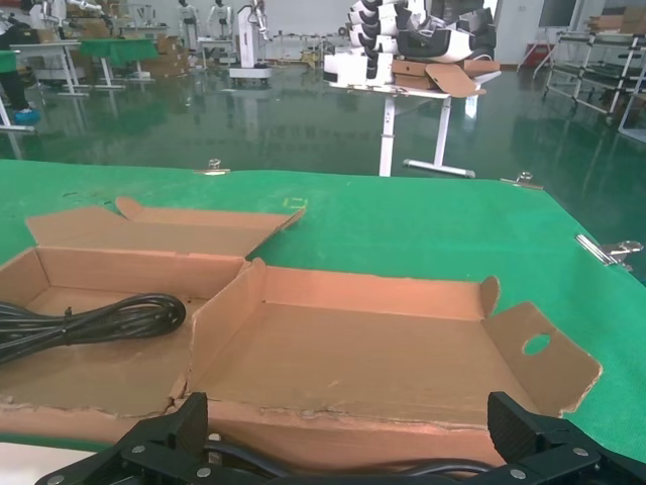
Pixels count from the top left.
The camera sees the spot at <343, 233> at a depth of 57.5 cm.
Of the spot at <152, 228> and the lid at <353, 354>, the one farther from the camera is the spot at <152, 228>.
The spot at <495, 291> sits 39.2 cm from the camera.
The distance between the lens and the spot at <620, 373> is 34.5 cm.
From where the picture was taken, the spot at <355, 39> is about 182.1 cm away.
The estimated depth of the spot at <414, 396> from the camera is 28.4 cm.
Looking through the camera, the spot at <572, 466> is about 9.1 cm away.
